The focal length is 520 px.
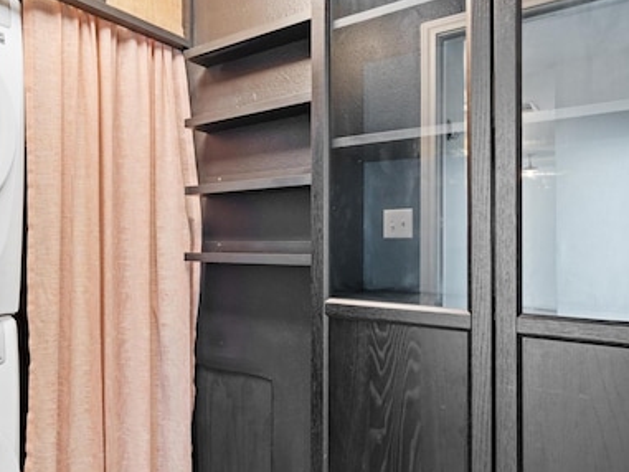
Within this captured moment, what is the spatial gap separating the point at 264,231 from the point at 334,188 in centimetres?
50

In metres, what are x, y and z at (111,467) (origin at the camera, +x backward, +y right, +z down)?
(-1.59, -0.66, 0.76)

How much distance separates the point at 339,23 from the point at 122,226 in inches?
35.9

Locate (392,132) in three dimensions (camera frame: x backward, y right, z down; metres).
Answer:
(-1.37, 0.19, -0.26)

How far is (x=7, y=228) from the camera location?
1.28 m

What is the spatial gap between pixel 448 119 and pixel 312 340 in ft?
2.11

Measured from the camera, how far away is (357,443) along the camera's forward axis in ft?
4.31

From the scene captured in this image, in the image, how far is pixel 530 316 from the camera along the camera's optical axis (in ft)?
3.71

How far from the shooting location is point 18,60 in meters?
1.36

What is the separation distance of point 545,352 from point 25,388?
4.70ft

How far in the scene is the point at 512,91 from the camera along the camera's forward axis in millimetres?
1141

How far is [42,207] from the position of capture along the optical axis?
1.39 m

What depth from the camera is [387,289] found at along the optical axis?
1.39 m

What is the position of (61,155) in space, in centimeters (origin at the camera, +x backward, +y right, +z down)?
(-146, -76, -24)

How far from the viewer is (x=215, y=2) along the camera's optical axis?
196 centimetres

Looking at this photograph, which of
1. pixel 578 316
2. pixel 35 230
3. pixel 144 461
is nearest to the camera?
pixel 578 316

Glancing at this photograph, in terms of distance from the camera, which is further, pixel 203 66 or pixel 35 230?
pixel 203 66

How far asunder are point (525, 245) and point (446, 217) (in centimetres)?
19

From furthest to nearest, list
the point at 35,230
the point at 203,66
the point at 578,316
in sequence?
1. the point at 203,66
2. the point at 35,230
3. the point at 578,316

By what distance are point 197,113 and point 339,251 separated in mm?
938

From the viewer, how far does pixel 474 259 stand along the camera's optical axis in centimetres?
117

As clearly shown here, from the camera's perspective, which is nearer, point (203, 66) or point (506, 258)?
point (506, 258)

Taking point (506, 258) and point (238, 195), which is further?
point (238, 195)
